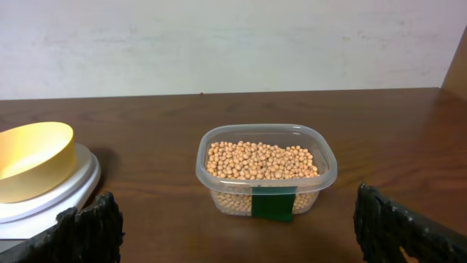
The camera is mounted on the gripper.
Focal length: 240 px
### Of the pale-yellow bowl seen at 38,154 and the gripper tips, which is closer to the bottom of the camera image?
The gripper tips.

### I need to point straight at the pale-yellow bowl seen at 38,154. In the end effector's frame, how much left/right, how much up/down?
Left by 0.273 m, down by 0.097 m.

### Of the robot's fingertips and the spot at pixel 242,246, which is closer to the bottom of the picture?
The spot at pixel 242,246.

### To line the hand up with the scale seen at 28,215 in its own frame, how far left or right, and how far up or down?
Left by 0.235 m, down by 0.131 m.

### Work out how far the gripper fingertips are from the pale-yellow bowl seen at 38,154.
0.359 m.

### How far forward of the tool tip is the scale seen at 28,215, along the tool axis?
0.131 m.

